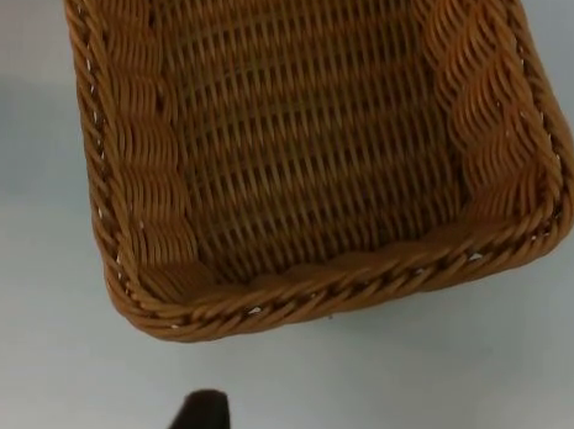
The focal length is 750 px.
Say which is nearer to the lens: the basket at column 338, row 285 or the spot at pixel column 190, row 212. The basket at column 338, row 285.
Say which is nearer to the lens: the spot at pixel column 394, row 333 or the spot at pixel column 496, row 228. The spot at pixel column 496, row 228.
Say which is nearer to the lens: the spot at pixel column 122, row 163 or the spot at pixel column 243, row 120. The spot at pixel column 122, row 163.
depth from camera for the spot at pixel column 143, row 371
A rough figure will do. 34 cm.
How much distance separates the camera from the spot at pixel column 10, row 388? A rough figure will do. 34 cm.
